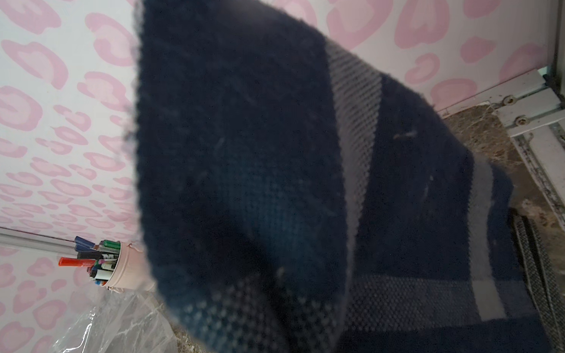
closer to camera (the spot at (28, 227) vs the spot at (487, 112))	The spot at (487, 112).
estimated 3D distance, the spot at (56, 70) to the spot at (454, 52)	47 centimetres.
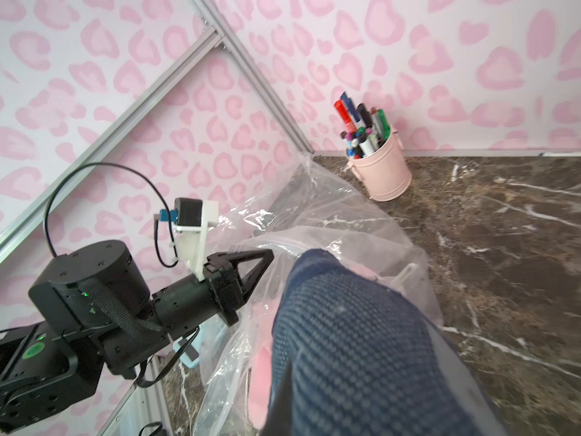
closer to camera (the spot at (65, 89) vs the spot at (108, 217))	The spot at (65, 89).
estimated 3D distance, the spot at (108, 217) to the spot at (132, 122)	21 centimetres.
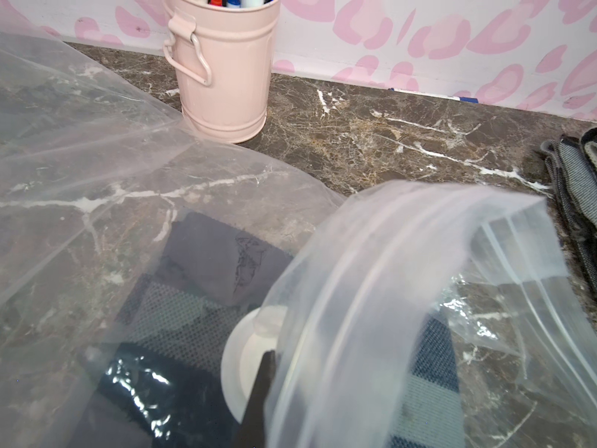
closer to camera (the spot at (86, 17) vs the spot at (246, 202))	The spot at (246, 202).
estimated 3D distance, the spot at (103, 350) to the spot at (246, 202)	15 centimetres.
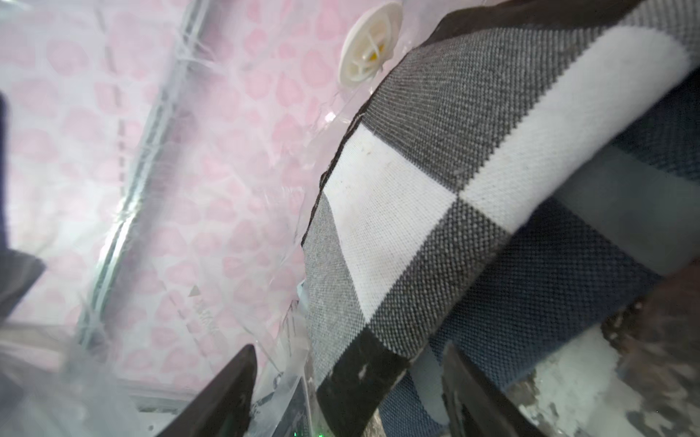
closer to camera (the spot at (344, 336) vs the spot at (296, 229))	The spot at (344, 336).
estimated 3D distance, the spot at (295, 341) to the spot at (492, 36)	55 centimetres.
